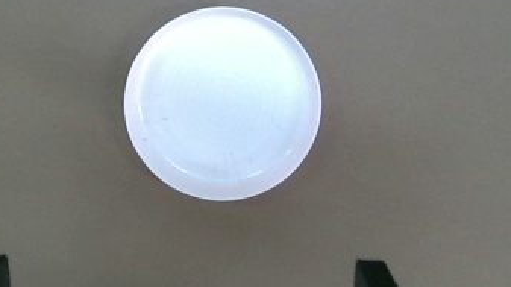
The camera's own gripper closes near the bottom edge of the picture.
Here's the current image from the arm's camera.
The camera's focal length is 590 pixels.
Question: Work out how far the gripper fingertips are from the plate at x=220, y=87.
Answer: 0.398 m.

